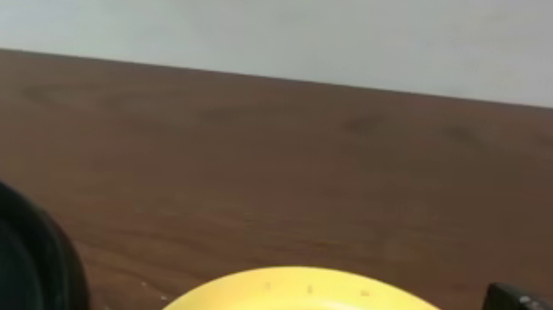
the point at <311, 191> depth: 0.449 m.
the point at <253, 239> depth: 0.391 m.
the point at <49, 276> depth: 0.323 m.
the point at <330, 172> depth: 0.476 m.
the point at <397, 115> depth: 0.577 m.
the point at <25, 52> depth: 0.651 m.
